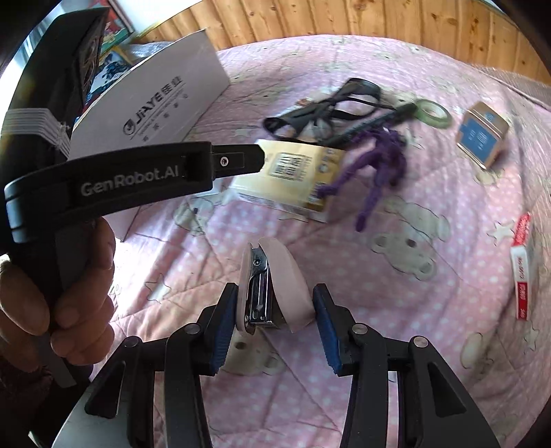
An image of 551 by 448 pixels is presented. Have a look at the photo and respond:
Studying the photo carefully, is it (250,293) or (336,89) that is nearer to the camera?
(250,293)

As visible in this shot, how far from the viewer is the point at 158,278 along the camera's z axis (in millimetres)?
162

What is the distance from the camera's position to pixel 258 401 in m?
0.105

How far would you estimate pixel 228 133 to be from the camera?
8.81 inches

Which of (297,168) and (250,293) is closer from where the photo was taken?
(250,293)

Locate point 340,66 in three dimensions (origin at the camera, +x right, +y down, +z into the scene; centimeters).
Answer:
(10.3, -26.6, 24.7)

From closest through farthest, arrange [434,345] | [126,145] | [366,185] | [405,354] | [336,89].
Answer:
[405,354], [434,345], [366,185], [126,145], [336,89]

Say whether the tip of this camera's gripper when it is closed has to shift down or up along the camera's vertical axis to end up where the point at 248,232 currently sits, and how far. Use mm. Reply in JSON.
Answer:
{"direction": "up", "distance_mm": 38}

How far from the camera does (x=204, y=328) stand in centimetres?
7.9

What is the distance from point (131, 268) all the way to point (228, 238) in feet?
0.375

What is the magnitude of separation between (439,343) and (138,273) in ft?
0.825

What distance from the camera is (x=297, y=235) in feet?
0.485

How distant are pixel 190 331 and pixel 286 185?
0.105 meters

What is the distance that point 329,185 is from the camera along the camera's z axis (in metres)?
0.126

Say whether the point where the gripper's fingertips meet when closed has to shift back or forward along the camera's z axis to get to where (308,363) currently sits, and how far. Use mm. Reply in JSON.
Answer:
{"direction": "back", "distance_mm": 19}

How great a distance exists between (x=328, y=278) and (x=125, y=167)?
0.122 m

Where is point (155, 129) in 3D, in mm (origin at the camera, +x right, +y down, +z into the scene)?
(-141, -123, 199)

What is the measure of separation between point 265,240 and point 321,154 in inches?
2.84

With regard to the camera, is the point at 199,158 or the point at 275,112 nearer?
the point at 199,158

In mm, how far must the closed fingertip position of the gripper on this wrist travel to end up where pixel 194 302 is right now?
65

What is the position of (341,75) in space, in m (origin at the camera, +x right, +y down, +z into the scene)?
(0.095, -0.228, 0.232)

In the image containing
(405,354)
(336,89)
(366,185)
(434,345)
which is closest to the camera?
(405,354)

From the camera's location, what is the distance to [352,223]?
14.1 cm

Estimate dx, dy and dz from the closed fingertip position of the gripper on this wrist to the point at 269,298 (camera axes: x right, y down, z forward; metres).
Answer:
(-0.005, 0.000, -0.015)

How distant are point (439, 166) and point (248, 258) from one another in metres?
0.178

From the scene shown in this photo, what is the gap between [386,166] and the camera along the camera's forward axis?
136mm

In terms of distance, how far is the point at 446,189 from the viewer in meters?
0.129
